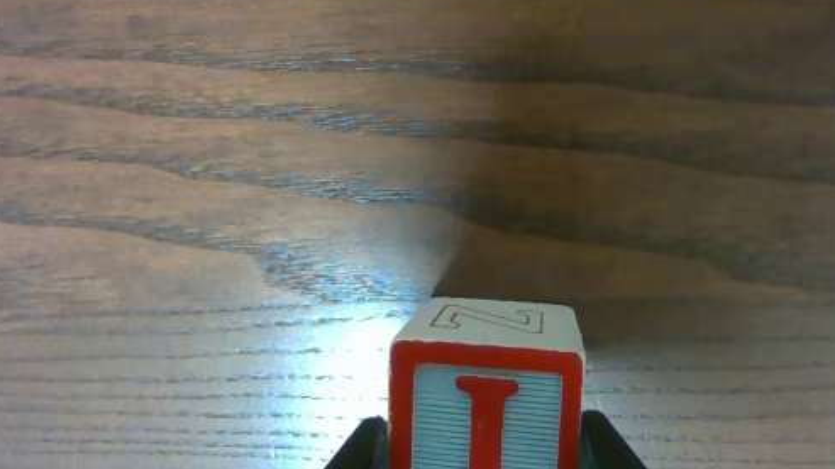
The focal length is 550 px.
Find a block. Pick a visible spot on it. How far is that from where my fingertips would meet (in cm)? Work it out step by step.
Where the fingertips would meet: at (471, 458), depth ≈ 9.5 cm
Block: at (486, 354), depth ≈ 8.2 cm
Forward = object depth − fingertip depth = 8.2 − 9.5 = -1.3 cm
Right of the fingertips ≈ 0.2 cm
Down from the fingertips ≈ -2.0 cm
Total distance = √(forward² + right² + down²) = √((-1.3)² + 0.2² + (-2.0)²) = 2.4 cm
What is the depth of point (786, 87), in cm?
9.9
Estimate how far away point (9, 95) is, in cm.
11.4
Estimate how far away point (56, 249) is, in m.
0.12
